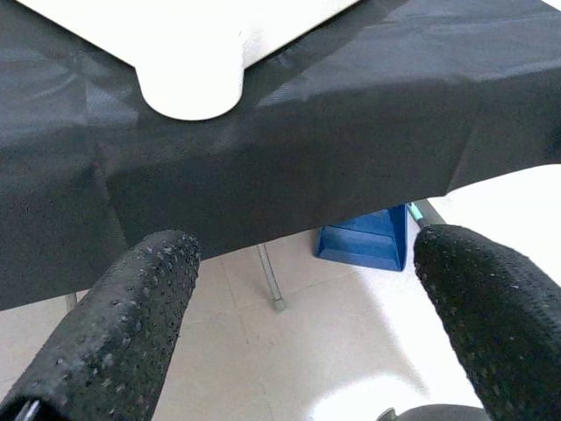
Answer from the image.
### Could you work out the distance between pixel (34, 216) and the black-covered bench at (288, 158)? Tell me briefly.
approx 0.16 m

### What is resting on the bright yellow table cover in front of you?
The table cover is black, not yellow, and a white object with a rounded end is on it.

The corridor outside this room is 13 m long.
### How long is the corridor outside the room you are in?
13 m

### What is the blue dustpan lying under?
The covered table

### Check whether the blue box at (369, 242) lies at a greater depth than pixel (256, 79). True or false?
true

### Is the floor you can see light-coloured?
Yes, it is

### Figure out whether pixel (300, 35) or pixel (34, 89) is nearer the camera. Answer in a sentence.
Pixel (34, 89) is closer.

